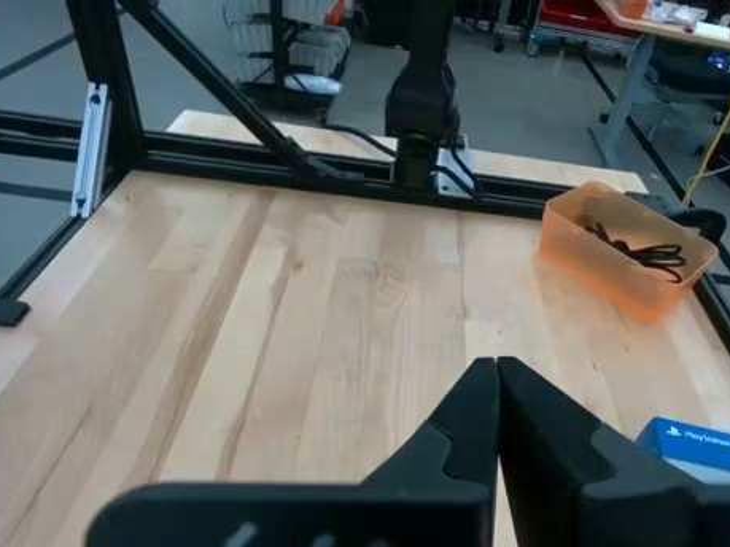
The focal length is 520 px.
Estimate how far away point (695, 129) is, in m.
3.372
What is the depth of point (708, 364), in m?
0.551
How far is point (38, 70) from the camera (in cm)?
254.2
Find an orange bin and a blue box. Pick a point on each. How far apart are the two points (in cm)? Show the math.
Orange bin: pixel (636, 287), depth ≈ 57.5 cm
Blue box: pixel (721, 458), depth ≈ 37.7 cm
Difference across the image ≈ 12.8 cm
Depth difference = 57.5 - 37.7 = 19.8 cm
Total distance = √(difference across the image² + depth difference²) = √(12.8² + 19.8²) = 23.6 cm
